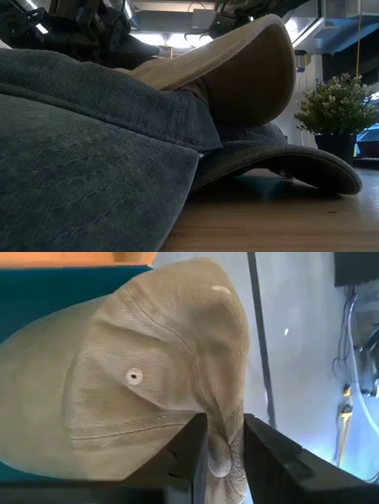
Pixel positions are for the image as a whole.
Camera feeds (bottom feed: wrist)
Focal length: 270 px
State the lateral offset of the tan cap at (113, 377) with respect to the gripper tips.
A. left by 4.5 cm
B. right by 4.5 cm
A
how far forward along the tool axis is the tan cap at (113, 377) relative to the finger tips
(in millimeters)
13 mm.
